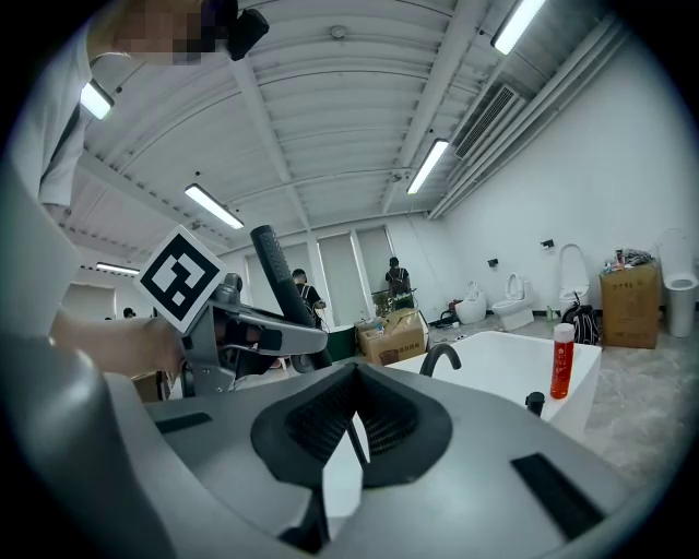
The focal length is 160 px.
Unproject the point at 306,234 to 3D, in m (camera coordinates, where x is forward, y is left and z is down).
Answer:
(4.914, 1.353, -1.384)

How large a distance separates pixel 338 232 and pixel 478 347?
180.10 inches

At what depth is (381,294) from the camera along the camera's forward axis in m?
4.703

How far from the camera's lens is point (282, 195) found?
3.265 metres

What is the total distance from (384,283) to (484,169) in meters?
3.773

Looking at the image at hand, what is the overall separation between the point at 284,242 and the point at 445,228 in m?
5.251

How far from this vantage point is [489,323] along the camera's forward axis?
297.3 cm

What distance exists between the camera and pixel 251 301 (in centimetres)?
471.1

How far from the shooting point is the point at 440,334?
3479mm

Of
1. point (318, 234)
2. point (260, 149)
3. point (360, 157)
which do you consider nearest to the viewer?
point (260, 149)

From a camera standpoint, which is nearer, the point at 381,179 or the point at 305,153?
the point at 305,153

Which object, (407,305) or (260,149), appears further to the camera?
(407,305)

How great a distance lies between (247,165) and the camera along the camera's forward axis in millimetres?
2198

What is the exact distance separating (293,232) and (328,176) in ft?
7.425

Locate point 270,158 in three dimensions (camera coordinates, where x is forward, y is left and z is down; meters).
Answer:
(2.242, 1.338, -2.017)

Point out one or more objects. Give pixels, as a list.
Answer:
- handle [280, 285]

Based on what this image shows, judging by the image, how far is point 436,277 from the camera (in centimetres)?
469.8

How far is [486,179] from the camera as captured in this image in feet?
9.191
